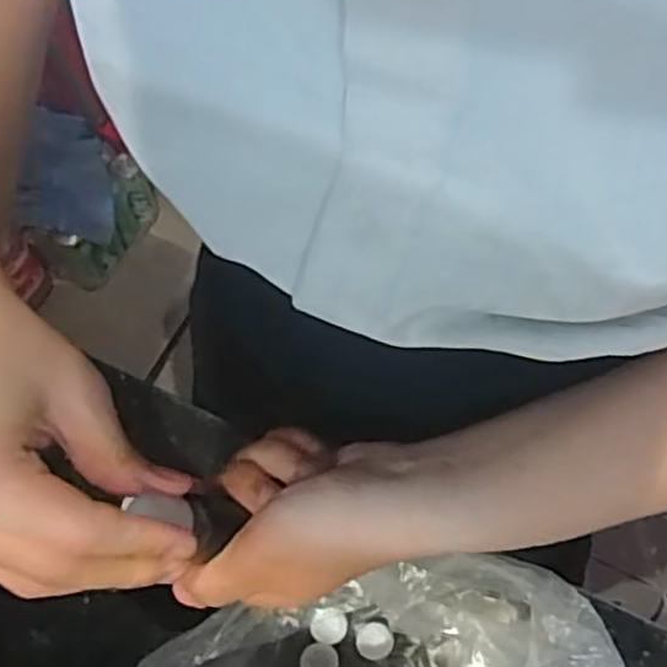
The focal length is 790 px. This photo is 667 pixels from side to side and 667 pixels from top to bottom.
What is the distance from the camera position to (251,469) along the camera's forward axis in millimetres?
357

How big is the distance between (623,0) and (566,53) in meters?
0.021

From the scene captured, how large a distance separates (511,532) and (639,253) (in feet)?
0.425

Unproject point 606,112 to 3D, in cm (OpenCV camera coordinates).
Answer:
(7.8, -6.2, 22.3)

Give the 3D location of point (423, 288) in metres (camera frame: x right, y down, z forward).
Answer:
(0.036, -0.017, 0.305)

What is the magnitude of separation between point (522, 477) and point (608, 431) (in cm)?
4.4

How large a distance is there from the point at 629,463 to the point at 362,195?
0.160 metres

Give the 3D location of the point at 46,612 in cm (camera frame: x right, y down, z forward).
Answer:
(-20.7, 20.7, 59.3)

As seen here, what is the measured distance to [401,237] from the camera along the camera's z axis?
0.303 metres

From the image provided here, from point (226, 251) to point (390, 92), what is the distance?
0.109 metres

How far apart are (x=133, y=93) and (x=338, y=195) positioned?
0.090 metres

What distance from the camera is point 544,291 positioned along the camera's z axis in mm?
293

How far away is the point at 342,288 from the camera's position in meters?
0.312

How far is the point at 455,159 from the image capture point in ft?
0.893

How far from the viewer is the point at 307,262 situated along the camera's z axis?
0.316 m

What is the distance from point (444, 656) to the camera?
541 mm

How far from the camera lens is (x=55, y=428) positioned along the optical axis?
0.304 meters

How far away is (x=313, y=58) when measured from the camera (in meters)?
0.269
